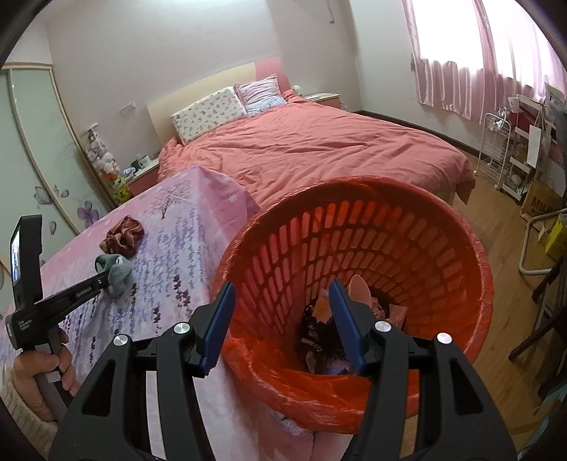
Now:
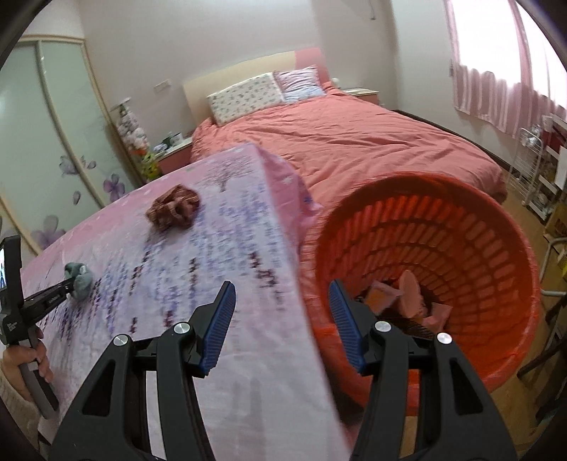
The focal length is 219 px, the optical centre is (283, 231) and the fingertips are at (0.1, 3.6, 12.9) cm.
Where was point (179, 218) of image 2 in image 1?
[124, 248]
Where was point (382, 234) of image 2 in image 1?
[317, 244]
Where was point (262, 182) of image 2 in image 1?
[195, 206]
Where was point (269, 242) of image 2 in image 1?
[190, 265]
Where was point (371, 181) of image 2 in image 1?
[293, 193]
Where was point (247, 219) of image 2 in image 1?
[176, 245]
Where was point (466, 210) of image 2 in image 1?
[403, 210]
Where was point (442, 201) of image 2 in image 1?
[376, 204]
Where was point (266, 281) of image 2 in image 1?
[182, 301]
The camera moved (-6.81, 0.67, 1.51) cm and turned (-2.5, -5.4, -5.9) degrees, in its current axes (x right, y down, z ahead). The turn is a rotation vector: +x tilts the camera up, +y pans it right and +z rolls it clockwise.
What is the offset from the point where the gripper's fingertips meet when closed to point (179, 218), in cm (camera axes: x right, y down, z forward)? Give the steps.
Same point in image 1: (124, 248)
Lens distortion: too large to triangulate
Depth ≈ 25.1 cm
Right of the camera ≈ -13.0 cm
Down from the camera ≈ -1.6 cm
Offset = (right, down, depth) - fingertips = (-13.0, -1.6, 25.1) - (0.1, 3.6, 12.9) = (-13.1, -5.2, 12.2) cm
Between the fingers? no
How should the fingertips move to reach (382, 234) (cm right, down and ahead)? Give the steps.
Same point in image 1: (317, 244)
Lens distortion: too large to triangulate
Depth ≈ 30.4 cm
Right of the camera ≈ 14.7 cm
Down from the camera ≈ 0.5 cm
Offset = (right, down, depth) - fingertips = (14.7, 0.5, 30.4) - (0.1, 3.6, 12.9) = (14.6, -3.1, 17.5) cm
Between the fingers? no
